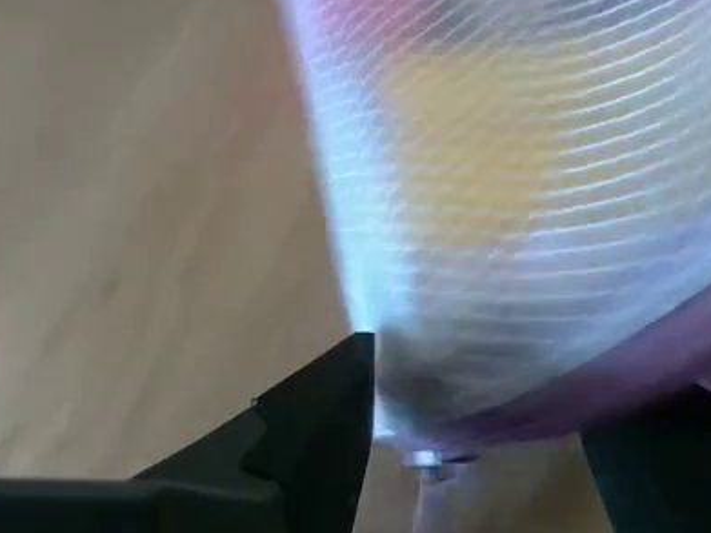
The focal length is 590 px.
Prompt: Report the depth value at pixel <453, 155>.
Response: roughly 10.8cm

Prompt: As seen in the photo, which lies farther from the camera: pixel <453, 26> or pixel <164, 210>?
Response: pixel <164, 210>

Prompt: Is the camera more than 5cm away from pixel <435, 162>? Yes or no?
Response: yes

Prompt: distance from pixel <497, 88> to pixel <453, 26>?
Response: roughly 1.9cm

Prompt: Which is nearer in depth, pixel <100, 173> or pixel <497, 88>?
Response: pixel <497, 88>

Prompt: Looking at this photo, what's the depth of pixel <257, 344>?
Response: roughly 13.2cm

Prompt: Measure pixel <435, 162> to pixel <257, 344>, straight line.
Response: roughly 5.6cm

